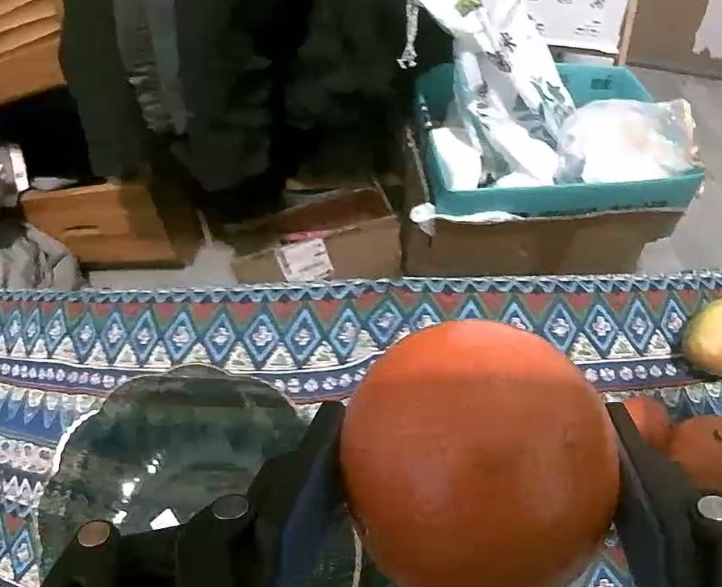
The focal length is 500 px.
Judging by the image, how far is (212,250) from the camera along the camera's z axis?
0.959 metres

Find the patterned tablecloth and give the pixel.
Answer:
(151,336)

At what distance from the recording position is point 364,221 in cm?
76.1

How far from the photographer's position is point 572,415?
0.081 metres

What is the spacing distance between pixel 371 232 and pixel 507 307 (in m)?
0.408

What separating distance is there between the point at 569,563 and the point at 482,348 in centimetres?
4.5

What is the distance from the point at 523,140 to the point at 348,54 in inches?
9.66

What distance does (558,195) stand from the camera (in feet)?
1.673

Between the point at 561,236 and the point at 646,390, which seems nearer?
the point at 646,390

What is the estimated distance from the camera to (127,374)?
1.284 ft

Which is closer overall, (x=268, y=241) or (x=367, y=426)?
(x=367, y=426)

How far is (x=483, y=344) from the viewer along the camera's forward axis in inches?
3.61

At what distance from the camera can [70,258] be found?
875 mm

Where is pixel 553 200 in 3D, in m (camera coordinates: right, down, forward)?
(0.213, -0.105, 0.516)

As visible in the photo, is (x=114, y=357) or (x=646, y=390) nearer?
(x=646, y=390)

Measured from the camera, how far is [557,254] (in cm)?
59.1

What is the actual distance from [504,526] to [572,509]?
13 mm

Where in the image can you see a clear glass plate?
[182, 448]

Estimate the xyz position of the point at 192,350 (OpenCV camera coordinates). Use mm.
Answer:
(-141, 47, 392)

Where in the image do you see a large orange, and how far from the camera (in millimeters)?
[479, 464], 76 millimeters
